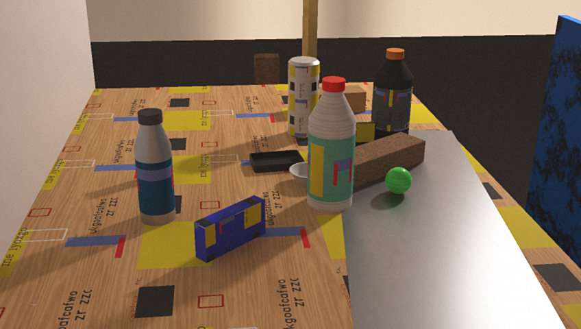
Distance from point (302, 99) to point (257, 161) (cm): 14.3
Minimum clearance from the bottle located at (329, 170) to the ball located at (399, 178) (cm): 5.4
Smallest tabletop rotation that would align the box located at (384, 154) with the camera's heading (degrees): 50
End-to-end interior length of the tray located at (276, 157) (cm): 7.5
